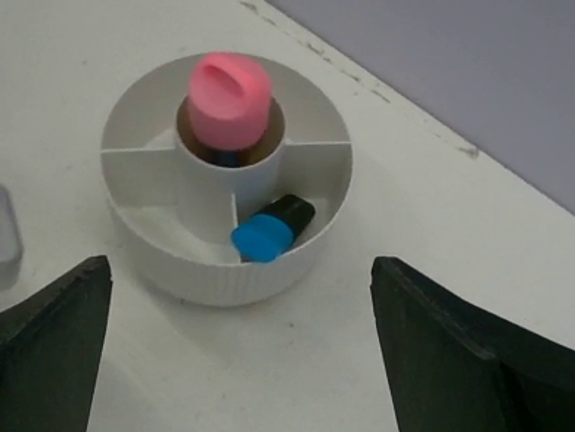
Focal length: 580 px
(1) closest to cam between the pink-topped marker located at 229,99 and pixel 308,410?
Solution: The pink-topped marker located at 229,99
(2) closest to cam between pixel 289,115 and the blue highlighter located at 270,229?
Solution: The blue highlighter located at 270,229
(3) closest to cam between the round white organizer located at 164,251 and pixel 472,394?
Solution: Pixel 472,394
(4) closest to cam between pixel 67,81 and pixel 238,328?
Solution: Pixel 238,328
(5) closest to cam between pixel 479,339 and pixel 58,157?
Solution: Pixel 479,339
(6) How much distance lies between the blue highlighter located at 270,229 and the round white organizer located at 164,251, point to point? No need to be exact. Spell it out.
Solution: Six centimetres
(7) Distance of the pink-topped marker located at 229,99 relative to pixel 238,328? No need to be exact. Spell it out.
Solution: Seventeen centimetres
